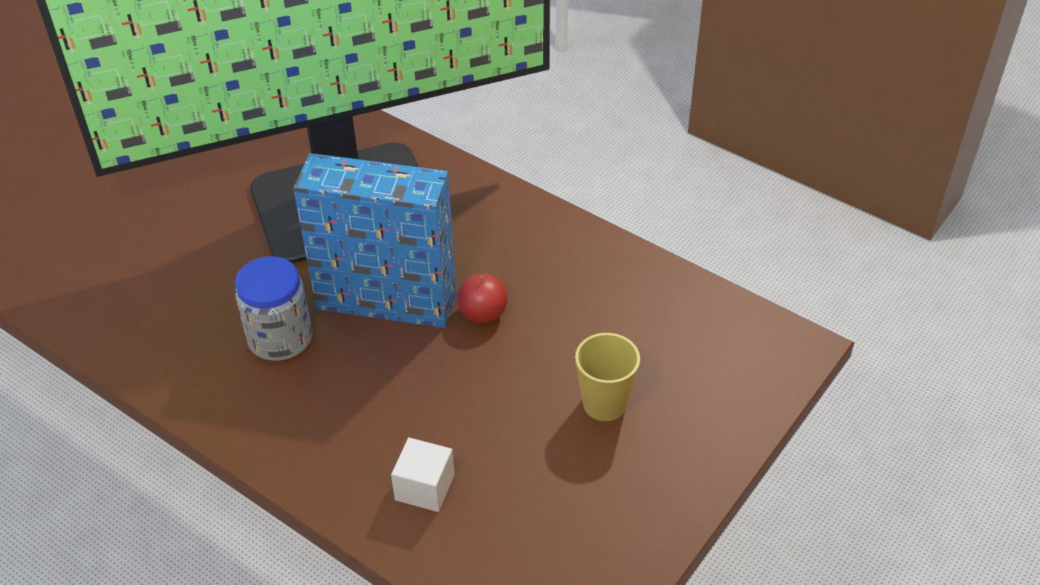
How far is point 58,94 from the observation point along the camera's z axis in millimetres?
1849

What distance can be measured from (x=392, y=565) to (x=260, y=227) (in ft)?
1.755

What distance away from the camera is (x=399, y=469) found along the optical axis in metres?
1.347

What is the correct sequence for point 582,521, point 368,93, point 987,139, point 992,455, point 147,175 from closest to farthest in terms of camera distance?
1. point 582,521
2. point 368,93
3. point 147,175
4. point 992,455
5. point 987,139

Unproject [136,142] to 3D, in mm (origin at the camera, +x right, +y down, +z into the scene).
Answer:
(-447, -174, 1504)

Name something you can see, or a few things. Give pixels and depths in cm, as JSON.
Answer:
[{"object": "monitor", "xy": [275, 76], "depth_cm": 150.7}, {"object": "cube", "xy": [423, 474], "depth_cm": 134.2}]

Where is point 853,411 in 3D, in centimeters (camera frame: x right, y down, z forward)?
(60.3, 21.5, 233.0)

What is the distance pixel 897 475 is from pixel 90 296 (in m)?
1.384

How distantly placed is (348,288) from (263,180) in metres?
0.270

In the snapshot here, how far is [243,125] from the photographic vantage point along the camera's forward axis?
5.055ft

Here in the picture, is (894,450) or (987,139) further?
(987,139)

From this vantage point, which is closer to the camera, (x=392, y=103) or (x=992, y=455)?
(x=392, y=103)

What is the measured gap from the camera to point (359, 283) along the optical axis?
1.515 m

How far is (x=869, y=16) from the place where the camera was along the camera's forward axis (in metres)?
2.372

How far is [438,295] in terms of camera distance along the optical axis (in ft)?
4.924

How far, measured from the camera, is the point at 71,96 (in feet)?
4.695

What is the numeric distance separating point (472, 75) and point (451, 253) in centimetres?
24.5

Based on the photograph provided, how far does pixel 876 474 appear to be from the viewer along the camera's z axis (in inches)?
88.11
